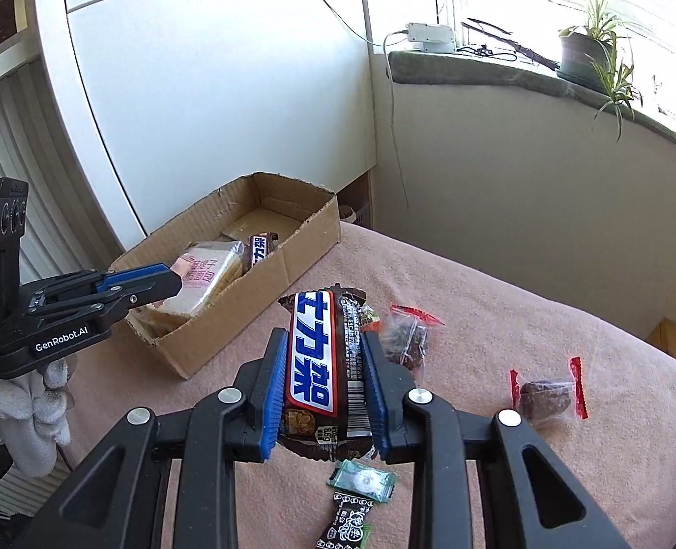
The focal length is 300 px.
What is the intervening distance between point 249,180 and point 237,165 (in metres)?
0.073

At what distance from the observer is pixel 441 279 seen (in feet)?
1.018

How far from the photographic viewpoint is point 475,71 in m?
0.475

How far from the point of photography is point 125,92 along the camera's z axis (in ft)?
0.838

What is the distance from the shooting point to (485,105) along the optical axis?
0.510 m

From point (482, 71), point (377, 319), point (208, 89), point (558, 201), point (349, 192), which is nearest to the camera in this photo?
point (377, 319)

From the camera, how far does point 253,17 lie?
0.338m

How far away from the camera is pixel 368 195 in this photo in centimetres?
86.7

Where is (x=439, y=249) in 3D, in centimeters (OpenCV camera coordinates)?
(28.5, -6.8, 81.5)

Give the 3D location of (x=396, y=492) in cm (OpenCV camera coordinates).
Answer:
(4.4, 15.5, 17.2)

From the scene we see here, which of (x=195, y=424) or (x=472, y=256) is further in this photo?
(x=472, y=256)

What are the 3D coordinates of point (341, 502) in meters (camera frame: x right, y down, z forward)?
(0.005, 0.158, 0.166)

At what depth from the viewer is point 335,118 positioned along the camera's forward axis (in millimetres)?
600

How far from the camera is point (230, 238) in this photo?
39.8cm

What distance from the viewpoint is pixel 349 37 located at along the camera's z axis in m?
0.517

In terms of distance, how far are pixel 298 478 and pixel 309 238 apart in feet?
0.749

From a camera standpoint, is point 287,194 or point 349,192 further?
point 349,192

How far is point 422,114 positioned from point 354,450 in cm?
70.1

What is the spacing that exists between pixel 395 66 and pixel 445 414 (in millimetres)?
725

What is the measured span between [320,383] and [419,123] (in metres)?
0.691

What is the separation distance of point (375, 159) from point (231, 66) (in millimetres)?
503

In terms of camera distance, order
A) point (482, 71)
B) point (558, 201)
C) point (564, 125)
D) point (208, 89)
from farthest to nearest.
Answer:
point (558, 201), point (482, 71), point (564, 125), point (208, 89)

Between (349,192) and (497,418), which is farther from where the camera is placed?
(349,192)
